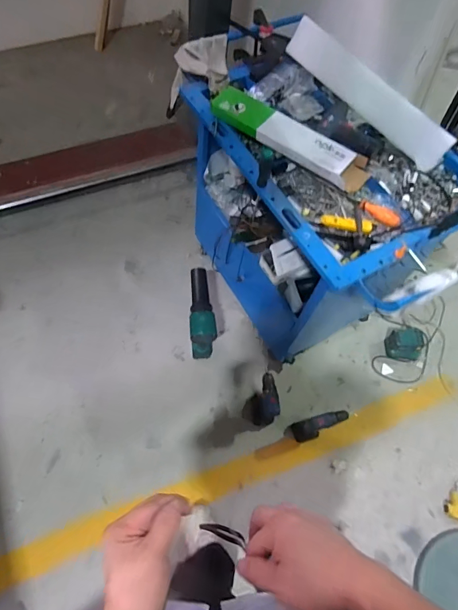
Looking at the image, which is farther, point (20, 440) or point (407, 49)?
point (20, 440)

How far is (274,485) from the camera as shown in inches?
56.21

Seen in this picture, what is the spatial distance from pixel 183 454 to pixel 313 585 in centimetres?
115.2

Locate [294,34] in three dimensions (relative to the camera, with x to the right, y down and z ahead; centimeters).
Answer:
(18.9, -80.9, 119.3)

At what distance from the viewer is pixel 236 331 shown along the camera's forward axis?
1.67 m

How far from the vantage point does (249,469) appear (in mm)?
1431

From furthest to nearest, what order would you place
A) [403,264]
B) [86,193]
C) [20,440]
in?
1. [86,193]
2. [20,440]
3. [403,264]

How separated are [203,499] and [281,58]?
4.840ft

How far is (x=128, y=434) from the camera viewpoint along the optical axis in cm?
145.3

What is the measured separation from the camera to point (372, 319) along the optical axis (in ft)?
5.77

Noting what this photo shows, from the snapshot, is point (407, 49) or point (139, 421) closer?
point (407, 49)

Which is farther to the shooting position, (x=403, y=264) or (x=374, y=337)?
(x=374, y=337)

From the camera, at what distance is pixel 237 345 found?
164.3cm

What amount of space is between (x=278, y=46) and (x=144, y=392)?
129.2 cm

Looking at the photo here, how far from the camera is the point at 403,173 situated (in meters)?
1.12

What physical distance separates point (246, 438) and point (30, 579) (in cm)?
86.1

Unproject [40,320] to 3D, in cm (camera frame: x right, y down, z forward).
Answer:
(-82.1, 7.1, 160.9)

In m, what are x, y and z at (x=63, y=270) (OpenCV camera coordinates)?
(-0.780, -0.159, 1.750)

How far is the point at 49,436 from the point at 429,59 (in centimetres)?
175.4

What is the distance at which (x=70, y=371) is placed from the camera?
150.0 cm

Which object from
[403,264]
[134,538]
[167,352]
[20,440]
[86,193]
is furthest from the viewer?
[86,193]

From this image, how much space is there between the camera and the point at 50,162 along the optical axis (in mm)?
1869

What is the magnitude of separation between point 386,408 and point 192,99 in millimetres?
1358
